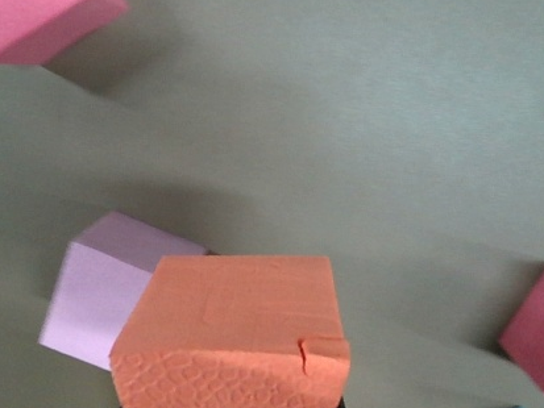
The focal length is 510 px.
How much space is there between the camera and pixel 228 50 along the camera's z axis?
27.9 centimetres

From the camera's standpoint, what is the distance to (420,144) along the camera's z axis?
0.949ft

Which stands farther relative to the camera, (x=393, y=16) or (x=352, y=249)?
(x=352, y=249)

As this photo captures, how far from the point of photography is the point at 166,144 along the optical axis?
0.291 metres

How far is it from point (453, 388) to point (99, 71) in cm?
29.0

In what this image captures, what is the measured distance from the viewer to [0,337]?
321mm

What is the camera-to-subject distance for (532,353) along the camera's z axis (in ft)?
0.930

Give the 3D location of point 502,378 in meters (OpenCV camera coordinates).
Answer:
(0.148, 0.112, 0.323)

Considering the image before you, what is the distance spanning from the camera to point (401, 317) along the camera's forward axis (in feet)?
1.031

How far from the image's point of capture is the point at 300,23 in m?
0.275

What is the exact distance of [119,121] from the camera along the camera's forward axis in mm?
289

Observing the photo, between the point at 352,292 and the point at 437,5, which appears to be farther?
the point at 352,292

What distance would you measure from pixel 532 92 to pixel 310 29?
0.127 metres

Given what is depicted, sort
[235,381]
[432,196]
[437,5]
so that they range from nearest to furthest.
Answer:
[235,381] < [437,5] < [432,196]

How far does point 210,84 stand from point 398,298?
0.169 meters

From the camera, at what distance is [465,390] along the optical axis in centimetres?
32.5

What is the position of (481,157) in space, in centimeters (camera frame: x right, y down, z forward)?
(11.9, -2.7, 29.1)

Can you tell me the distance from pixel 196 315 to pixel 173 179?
17.0 cm

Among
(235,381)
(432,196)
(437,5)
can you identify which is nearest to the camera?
(235,381)

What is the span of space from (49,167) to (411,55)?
0.702 ft

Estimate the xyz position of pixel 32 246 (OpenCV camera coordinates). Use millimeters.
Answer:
(-145, 26, 306)

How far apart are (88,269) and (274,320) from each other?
0.141 metres

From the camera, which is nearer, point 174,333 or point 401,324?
point 174,333
